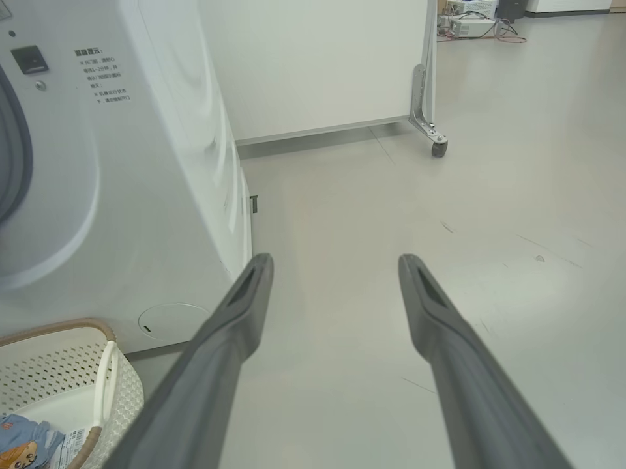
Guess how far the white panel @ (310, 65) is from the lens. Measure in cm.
89 centimetres
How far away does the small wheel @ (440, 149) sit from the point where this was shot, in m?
0.97 metres
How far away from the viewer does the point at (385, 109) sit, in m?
1.02 metres
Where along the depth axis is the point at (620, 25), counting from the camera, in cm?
222 centimetres
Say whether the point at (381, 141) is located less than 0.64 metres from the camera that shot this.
no
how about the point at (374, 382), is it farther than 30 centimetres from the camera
yes
